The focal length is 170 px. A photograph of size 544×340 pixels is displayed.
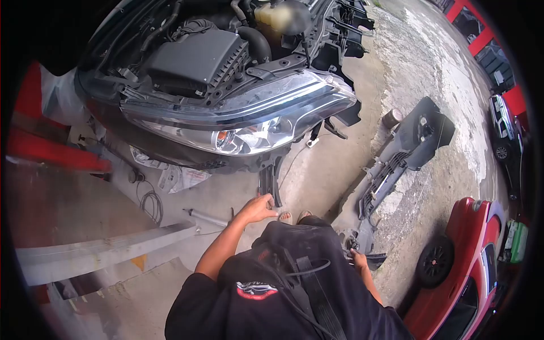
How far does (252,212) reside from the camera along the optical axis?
1.701 feet

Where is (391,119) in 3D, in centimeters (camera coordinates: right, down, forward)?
(129.3, -60.8, 142.8)

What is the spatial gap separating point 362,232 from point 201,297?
5.062ft

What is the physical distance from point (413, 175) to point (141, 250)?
2546 millimetres

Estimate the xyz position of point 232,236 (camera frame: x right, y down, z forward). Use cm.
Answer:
(-10.4, 16.6, 46.1)

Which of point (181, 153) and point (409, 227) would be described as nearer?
point (181, 153)

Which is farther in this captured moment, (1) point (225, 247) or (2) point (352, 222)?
(2) point (352, 222)

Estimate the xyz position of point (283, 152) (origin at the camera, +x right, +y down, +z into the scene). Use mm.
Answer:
(85, -154, 1069)

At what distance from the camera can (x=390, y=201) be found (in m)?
1.52

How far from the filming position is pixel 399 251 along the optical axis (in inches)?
56.51

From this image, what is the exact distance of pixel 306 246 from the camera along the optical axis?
0.41 meters

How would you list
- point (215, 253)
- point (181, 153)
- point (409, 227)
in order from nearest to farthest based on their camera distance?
1. point (215, 253)
2. point (181, 153)
3. point (409, 227)

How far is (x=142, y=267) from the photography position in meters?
1.45

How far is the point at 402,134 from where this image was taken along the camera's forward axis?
4.612 feet

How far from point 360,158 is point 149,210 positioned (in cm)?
224.1

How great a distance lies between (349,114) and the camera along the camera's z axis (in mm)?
588

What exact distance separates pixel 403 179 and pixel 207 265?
199.5 centimetres

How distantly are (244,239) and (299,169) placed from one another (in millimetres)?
796

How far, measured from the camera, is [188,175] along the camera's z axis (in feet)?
4.67

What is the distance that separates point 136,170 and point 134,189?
0.951 ft

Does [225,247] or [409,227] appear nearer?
[225,247]

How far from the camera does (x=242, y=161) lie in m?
0.98

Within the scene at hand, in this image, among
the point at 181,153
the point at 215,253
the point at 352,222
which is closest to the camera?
the point at 215,253
